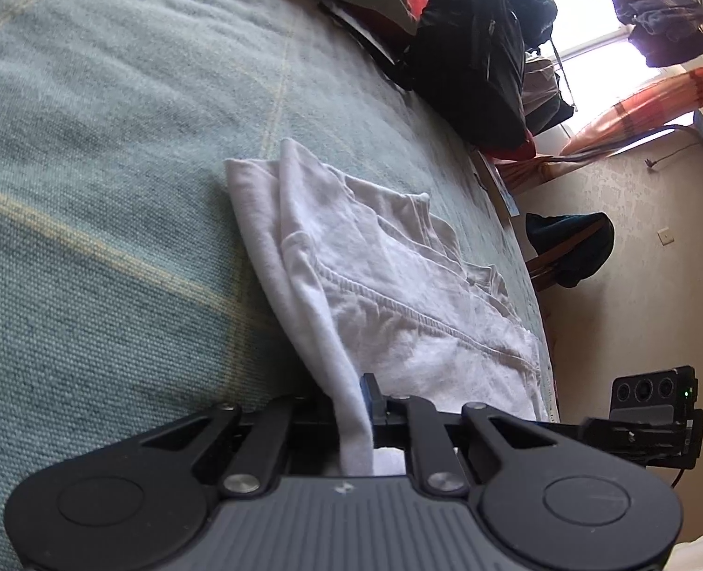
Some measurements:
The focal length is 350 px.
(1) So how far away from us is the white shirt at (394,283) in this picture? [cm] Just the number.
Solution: 19.3
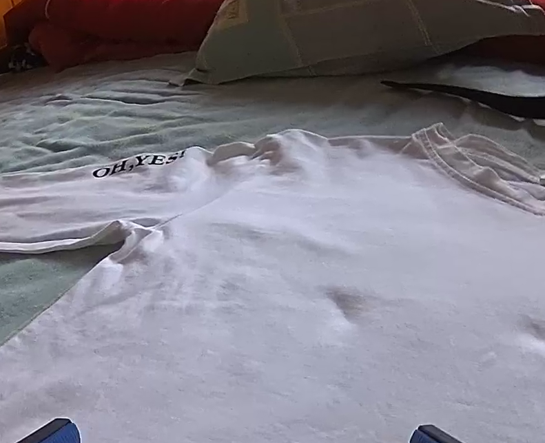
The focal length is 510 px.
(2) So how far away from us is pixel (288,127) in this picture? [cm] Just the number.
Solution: 47.0
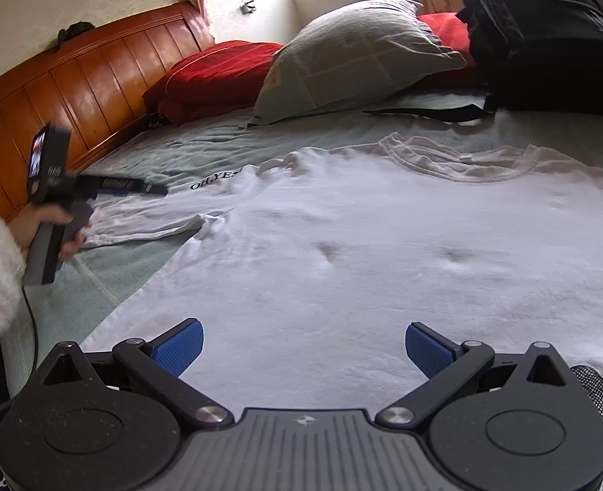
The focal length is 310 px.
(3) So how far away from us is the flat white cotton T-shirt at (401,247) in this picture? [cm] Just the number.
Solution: 22.3
